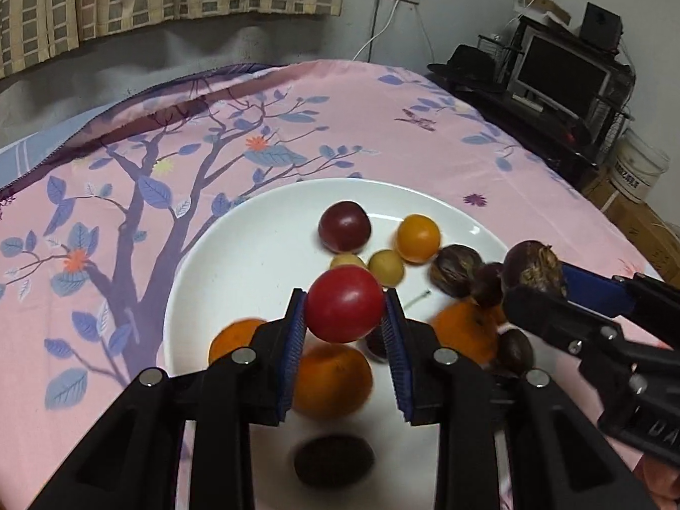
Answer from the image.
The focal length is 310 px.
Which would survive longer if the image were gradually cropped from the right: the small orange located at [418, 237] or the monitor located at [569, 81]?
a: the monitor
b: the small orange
b
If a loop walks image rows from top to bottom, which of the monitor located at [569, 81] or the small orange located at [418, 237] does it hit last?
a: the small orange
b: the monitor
a
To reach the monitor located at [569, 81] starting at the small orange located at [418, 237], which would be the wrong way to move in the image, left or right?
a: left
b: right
a
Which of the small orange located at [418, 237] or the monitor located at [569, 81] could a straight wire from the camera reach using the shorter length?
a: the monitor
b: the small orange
b
